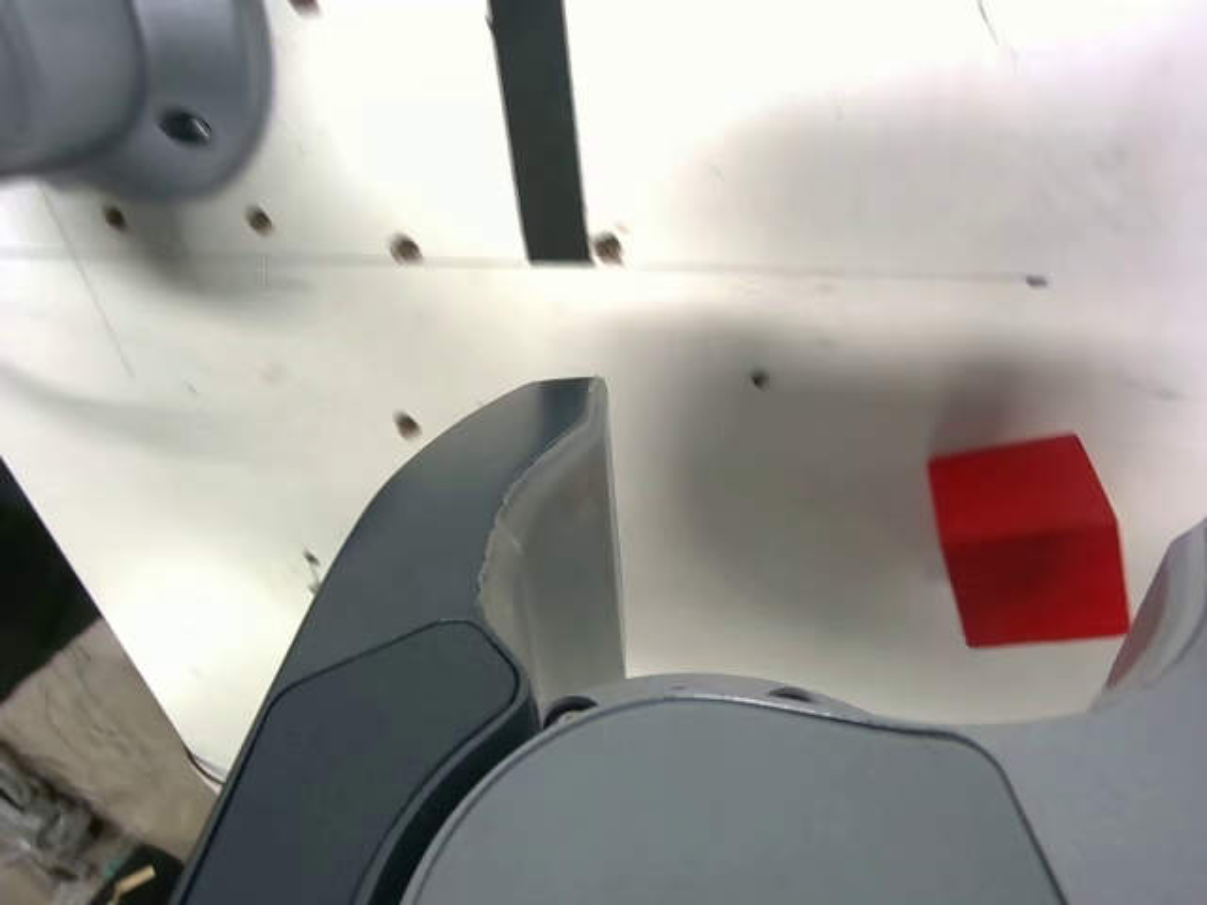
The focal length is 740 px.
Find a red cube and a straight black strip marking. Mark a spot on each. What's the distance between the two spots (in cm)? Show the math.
Red cube: pixel (1028, 538), depth ≈ 18.0 cm
Straight black strip marking: pixel (538, 134), depth ≈ 19.6 cm
Gap in the image plane ≈ 16.2 cm
Depth gap = 19.6 - 18.0 = 1.6 cm
Total distance = √(gap in the image plane² + depth gap²) = √(16.2² + 1.6²) = 16.3 cm
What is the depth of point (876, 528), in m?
0.239
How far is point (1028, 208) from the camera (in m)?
0.175
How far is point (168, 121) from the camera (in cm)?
20.3
